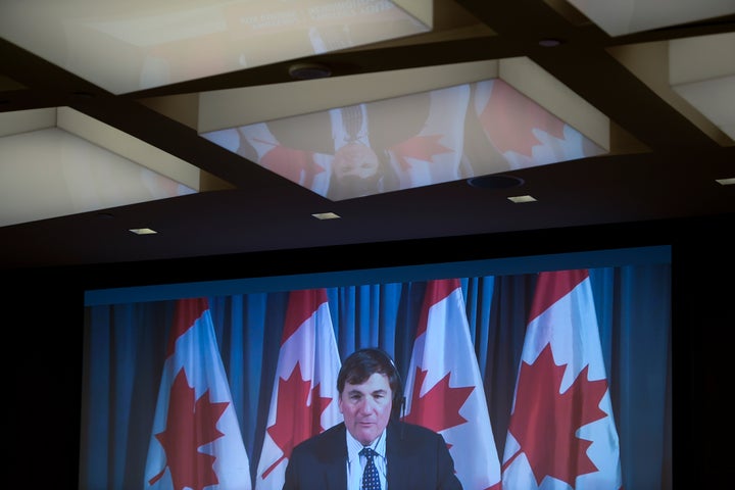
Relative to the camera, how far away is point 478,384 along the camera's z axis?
847 inches

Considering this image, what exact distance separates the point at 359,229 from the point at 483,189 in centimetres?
315

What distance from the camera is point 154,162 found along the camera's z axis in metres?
18.5

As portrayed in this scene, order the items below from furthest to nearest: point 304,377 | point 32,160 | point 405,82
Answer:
point 304,377
point 32,160
point 405,82

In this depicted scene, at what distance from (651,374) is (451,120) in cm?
427

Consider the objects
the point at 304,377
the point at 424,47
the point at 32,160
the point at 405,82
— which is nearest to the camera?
the point at 424,47

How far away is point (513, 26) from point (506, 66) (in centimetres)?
314

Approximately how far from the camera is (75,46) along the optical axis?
13430 mm

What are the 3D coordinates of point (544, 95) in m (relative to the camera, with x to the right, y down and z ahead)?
(1.10, -0.93, 15.41)

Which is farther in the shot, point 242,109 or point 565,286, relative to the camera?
point 565,286

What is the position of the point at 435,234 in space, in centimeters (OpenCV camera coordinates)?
(60, -10, 2206)

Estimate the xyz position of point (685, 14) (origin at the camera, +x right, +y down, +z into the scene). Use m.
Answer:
(1.48, -1.07, 11.54)

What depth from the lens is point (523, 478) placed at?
20828mm

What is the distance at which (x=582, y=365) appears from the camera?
20.6 metres

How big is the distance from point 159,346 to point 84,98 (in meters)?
9.82

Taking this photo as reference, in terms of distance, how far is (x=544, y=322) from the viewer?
69.5 feet

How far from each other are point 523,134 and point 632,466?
449 cm

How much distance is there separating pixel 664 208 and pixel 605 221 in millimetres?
1083

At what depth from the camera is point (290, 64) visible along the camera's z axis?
43.4ft

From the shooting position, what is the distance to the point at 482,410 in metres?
21.4

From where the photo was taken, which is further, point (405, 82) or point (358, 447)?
point (358, 447)

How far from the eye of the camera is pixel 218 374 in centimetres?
2373

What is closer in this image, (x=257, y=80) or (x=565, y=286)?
(x=257, y=80)
